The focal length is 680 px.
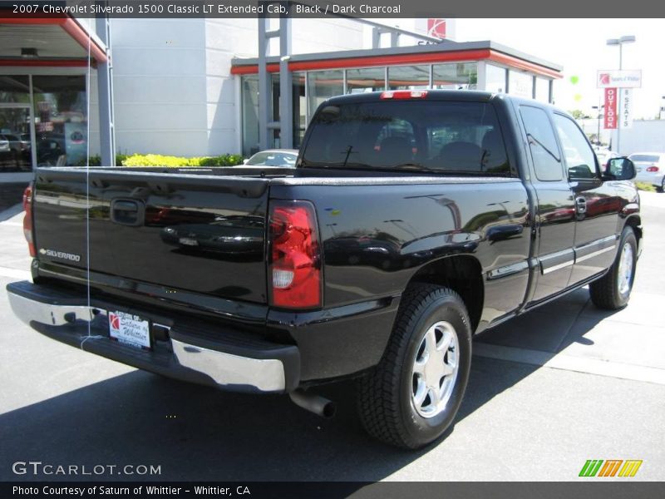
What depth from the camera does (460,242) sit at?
3730 millimetres

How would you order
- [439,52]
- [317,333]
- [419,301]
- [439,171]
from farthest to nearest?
[439,52] > [439,171] > [419,301] > [317,333]

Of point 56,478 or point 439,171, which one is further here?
point 439,171

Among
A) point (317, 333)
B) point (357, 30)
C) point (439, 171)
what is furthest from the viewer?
point (357, 30)

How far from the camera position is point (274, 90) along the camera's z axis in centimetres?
2338

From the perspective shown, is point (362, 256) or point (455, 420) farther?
point (455, 420)

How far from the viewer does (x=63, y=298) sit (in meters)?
3.71

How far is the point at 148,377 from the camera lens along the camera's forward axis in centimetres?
473

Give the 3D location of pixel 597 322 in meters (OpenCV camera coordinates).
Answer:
(2.50, 0.69, 6.38)

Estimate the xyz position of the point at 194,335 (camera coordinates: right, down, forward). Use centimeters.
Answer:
(-62, 39, 304)

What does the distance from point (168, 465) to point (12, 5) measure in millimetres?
11627

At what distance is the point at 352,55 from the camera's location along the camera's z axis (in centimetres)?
2112

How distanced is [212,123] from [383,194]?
67.1ft

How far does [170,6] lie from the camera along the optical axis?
72.3 feet

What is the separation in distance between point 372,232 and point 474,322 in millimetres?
1371

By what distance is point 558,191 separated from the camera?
193 inches

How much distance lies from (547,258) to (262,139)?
18.5 meters

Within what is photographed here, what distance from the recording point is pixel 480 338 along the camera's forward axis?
5898 millimetres

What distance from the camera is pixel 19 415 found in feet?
13.3

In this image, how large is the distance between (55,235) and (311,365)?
1.85 m

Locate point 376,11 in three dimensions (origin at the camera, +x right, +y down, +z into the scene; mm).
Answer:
(1449, -7905, 22406)

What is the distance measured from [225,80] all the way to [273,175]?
18.3 m

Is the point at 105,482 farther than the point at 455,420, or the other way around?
the point at 455,420
